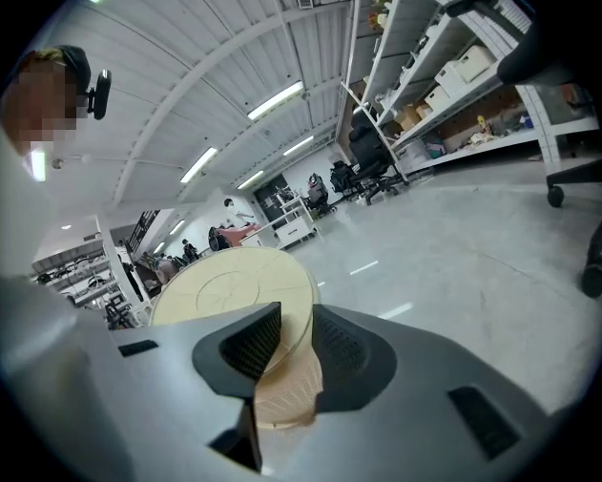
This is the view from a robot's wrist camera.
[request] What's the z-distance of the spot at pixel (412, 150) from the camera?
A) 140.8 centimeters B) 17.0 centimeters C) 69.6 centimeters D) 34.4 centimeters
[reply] A)
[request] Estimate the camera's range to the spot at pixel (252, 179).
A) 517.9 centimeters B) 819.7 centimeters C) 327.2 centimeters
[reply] A)
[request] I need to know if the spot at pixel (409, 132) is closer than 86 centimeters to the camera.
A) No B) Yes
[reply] A)
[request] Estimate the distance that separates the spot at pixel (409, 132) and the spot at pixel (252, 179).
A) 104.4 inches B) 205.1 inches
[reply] B)
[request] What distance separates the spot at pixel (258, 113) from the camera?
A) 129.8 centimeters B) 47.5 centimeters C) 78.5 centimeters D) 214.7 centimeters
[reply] D)
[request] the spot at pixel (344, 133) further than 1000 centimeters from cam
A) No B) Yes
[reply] A)
